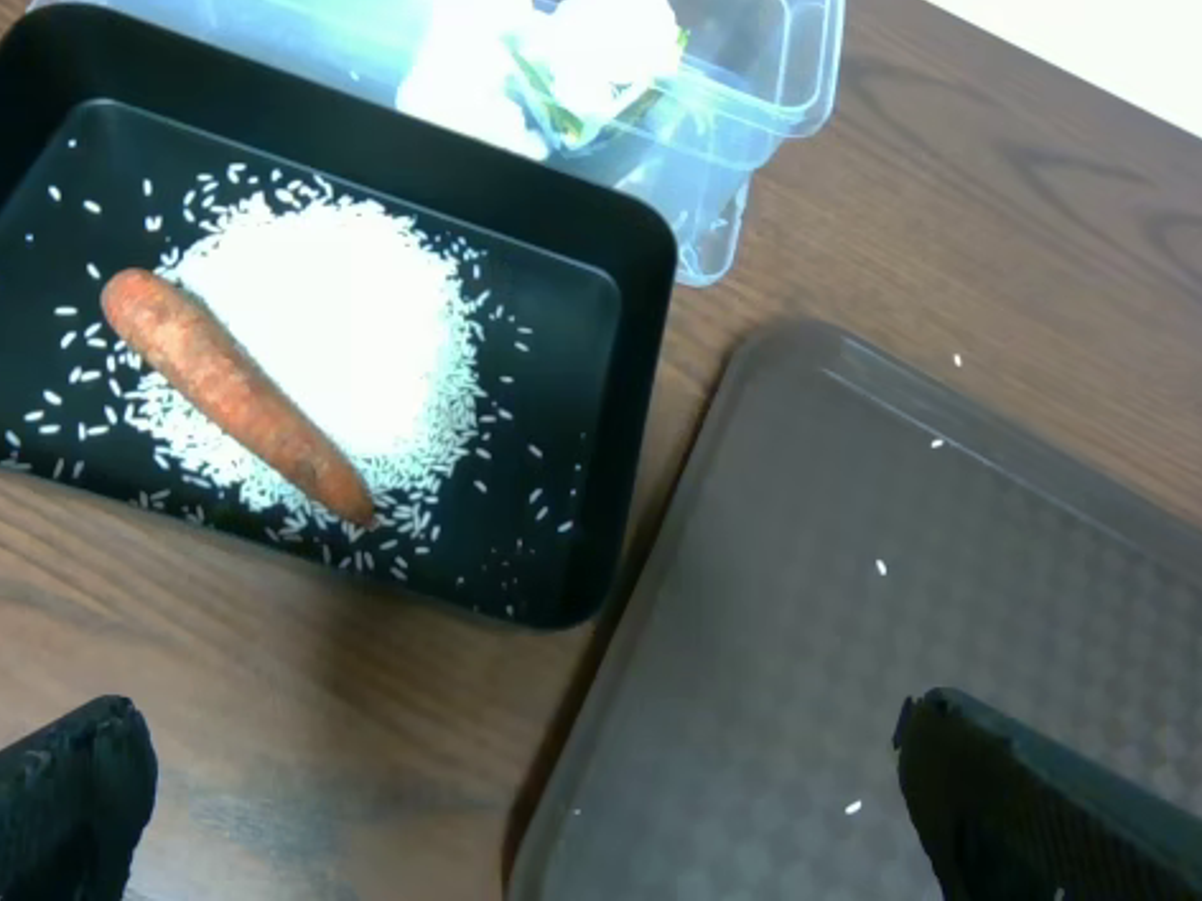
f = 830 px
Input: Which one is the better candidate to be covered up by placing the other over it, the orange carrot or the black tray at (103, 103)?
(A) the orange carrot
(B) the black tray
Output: A
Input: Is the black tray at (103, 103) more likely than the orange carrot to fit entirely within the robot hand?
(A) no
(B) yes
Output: A
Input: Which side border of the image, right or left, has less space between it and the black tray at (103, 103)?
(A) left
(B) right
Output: A
